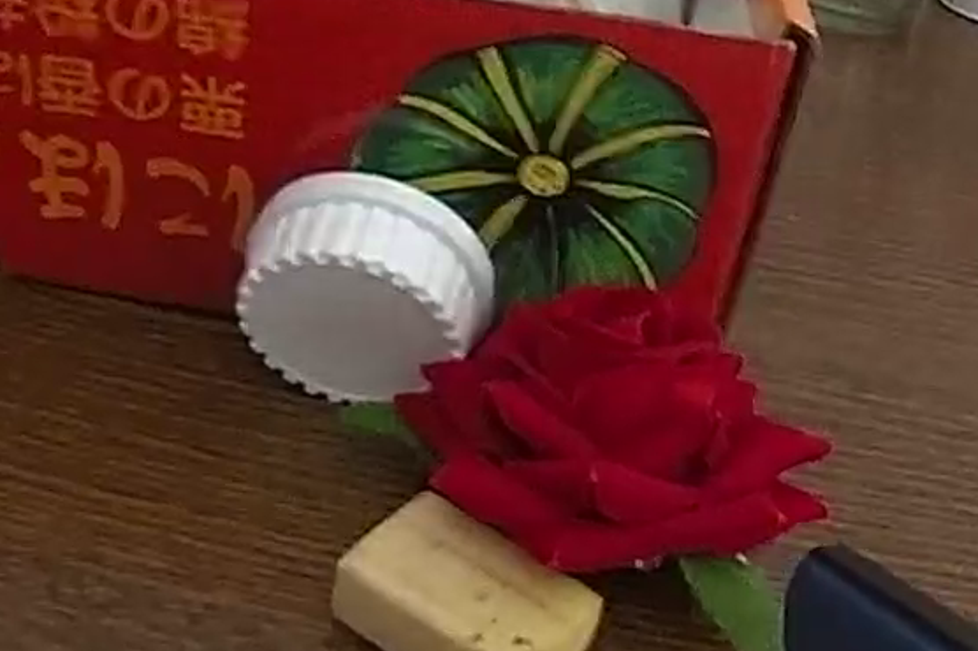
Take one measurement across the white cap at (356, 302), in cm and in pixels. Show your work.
Physical span ≈ 3.9 cm
Edges: (314, 393), (411, 186)
Span in the image = sqrt((411 - 314)^2 + (393 - 186)^2) = 229 px
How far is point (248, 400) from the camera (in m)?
0.22
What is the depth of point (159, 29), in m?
0.21
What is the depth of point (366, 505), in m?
0.20
